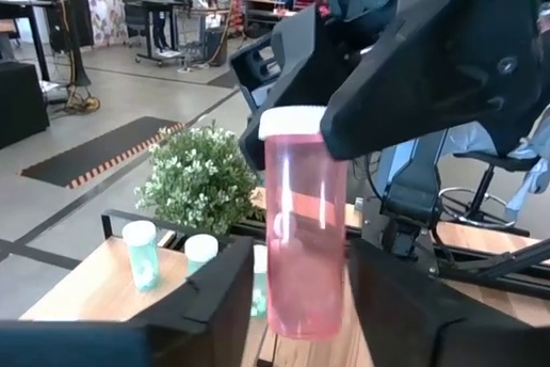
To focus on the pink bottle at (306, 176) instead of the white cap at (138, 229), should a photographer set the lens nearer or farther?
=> Nearer.
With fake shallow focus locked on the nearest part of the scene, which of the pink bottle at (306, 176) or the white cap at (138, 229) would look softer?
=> The white cap.
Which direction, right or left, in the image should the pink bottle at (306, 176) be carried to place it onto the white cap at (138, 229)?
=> Left.
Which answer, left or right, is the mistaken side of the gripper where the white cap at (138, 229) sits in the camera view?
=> Right.
